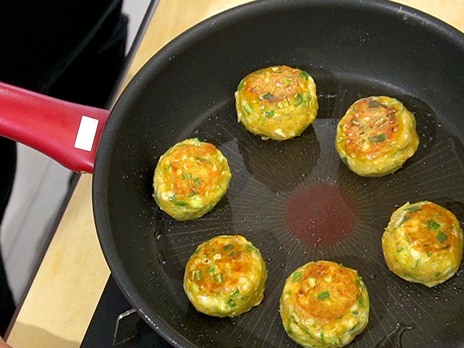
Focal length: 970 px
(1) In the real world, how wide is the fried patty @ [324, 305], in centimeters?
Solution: 5.2
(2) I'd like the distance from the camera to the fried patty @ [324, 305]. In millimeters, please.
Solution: 563
